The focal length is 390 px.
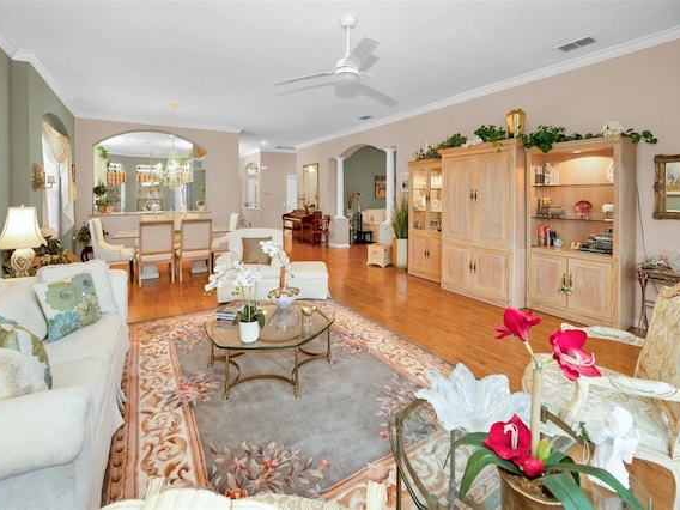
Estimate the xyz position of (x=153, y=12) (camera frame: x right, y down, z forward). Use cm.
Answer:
(-162, -210, 333)

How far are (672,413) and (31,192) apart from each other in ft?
19.0

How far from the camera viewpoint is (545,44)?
4057mm

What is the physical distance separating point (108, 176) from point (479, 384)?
1422 cm

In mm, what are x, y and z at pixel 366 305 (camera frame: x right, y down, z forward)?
(340, 651, 4970)

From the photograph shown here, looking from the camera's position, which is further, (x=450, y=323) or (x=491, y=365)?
(x=450, y=323)

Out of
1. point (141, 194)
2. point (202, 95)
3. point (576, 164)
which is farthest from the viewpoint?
point (141, 194)

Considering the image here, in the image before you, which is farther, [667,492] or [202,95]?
[202,95]

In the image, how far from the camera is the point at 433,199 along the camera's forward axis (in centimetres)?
632

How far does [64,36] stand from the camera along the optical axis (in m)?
3.83

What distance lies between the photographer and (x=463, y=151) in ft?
17.4

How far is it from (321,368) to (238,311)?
2.72ft

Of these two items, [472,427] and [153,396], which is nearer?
[472,427]

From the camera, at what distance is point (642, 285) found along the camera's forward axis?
3.85 metres

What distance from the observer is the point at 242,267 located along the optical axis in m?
2.84

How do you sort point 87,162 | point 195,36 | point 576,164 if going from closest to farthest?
point 195,36, point 576,164, point 87,162

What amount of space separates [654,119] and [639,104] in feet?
0.71

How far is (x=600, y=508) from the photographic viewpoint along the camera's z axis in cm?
108

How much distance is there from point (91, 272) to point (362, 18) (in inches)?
122

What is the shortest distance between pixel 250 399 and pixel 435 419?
1451 mm

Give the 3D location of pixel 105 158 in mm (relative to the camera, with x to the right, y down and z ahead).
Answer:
(-5990, -2462, 9791)

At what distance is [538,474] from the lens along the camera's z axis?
928 millimetres

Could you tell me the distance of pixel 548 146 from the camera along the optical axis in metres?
4.33
